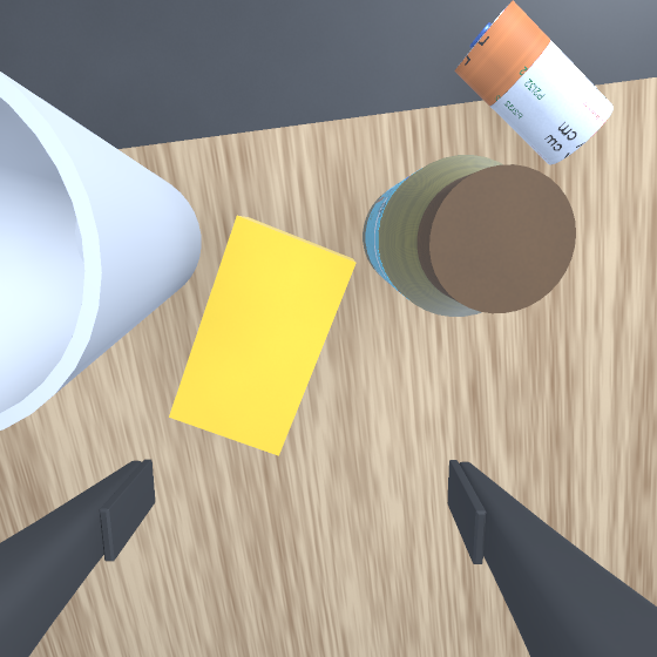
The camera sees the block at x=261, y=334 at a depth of 16.7 centimetres.
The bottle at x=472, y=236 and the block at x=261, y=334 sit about 9.5 centimetres from each other.
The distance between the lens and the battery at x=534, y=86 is 14.9 centimetres.
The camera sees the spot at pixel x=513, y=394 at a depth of 19.8 centimetres.
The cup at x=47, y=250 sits 16.3 centimetres from the camera.
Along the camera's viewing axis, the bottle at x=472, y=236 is 9.2 centimetres out.
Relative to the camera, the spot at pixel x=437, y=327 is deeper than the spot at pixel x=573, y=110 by 4.2 centimetres.
